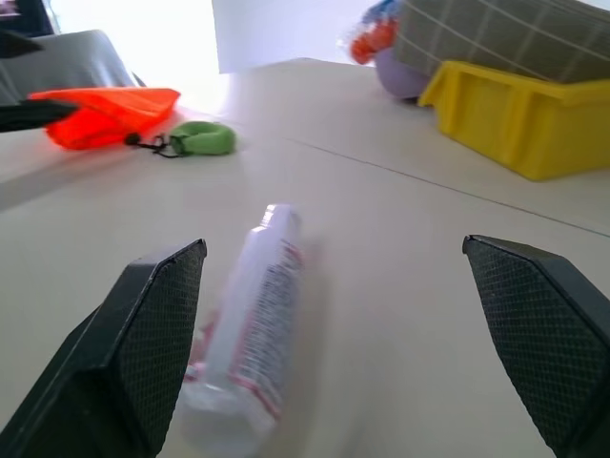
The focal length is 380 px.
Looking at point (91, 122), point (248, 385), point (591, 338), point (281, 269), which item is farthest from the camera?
point (91, 122)

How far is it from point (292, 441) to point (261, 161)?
0.900 feet

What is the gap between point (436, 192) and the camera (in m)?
0.298

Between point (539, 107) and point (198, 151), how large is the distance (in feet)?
1.017

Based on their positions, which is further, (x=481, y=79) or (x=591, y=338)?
(x=481, y=79)

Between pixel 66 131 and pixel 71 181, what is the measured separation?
3.16 inches

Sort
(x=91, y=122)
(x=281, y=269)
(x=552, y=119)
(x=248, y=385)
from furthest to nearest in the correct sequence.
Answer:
1. (x=91, y=122)
2. (x=552, y=119)
3. (x=281, y=269)
4. (x=248, y=385)

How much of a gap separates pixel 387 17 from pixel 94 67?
74.3 cm

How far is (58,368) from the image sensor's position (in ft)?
0.182

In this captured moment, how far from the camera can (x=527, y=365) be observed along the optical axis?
7.4 centimetres

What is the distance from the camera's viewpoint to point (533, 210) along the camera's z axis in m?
0.267

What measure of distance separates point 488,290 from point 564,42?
0.327 metres

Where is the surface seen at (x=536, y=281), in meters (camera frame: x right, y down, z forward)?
(0.045, 0.010, 0.072)

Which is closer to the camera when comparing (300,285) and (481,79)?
(300,285)

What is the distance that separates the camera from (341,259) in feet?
0.764

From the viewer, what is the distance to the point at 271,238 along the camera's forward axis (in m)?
0.209

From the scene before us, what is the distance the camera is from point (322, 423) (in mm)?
147

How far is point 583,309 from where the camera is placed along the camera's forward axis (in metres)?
0.062

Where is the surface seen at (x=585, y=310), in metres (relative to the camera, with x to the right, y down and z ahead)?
(0.047, 0.014, 0.062)

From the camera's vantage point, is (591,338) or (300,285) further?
(300,285)

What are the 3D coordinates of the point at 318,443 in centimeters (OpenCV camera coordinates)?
(0.7, 8.1, 14.0)

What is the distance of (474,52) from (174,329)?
0.400 meters

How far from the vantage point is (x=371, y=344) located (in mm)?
178
